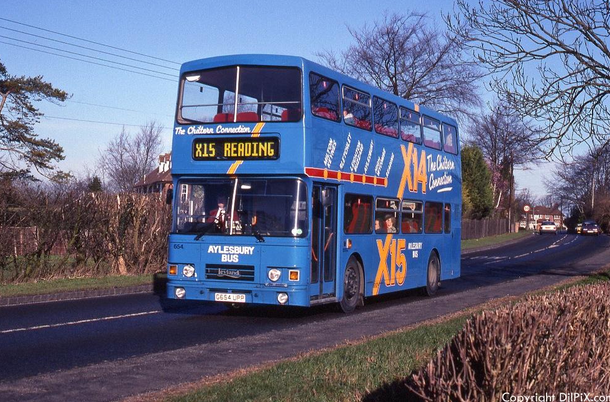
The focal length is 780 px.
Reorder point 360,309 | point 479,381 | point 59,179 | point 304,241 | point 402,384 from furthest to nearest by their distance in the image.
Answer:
point 59,179 → point 360,309 → point 304,241 → point 402,384 → point 479,381

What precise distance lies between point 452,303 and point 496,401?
12426 mm

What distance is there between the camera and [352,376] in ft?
25.1

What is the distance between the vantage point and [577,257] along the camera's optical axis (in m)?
40.6

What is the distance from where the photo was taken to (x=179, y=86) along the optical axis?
1465cm

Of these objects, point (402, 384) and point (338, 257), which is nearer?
point (402, 384)

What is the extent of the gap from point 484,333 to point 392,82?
42.4 m

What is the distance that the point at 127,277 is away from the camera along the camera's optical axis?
71.2 feet

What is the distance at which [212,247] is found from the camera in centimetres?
1377

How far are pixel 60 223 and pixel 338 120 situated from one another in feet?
30.4

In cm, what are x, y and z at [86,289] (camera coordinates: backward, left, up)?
(-1860, 520, -209)

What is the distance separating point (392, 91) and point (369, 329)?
115 ft

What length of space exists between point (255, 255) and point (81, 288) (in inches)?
270

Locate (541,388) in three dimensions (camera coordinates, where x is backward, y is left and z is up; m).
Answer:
(-4.69, -1.42, -1.12)

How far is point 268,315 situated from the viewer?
51.5 feet

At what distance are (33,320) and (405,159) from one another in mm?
8758

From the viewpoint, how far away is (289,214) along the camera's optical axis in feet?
44.3

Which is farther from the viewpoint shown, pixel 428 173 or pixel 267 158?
pixel 428 173

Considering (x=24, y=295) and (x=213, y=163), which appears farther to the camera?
(x=24, y=295)

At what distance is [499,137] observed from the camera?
17.8 m

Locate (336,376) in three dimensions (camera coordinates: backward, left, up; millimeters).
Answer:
(-7649, -310, -1712)

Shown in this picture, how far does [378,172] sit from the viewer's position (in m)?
16.6

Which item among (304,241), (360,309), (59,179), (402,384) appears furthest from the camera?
(59,179)
